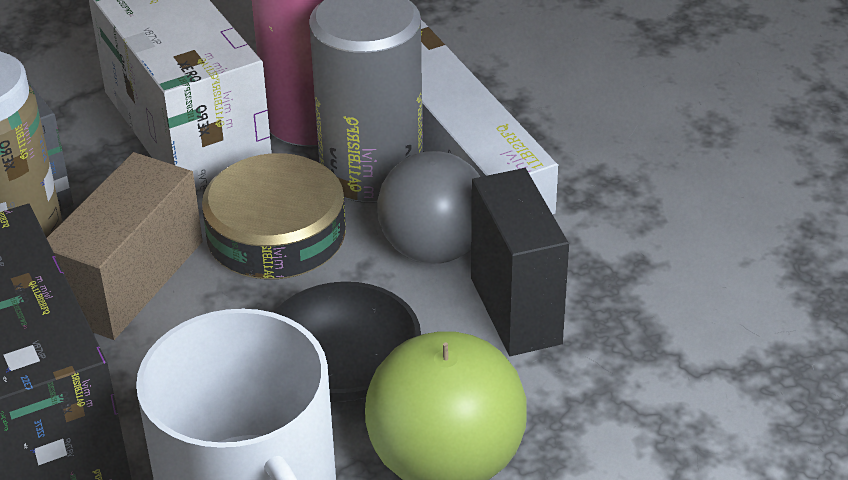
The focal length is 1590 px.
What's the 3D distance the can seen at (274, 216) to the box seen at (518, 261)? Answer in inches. 6.5
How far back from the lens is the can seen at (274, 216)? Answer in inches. 36.9
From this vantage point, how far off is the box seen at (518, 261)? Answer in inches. 33.4
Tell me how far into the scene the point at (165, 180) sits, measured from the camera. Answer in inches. 36.5
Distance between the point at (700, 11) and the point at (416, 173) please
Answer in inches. 13.4
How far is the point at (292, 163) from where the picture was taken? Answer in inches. 38.3
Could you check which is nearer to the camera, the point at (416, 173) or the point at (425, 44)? point at (416, 173)
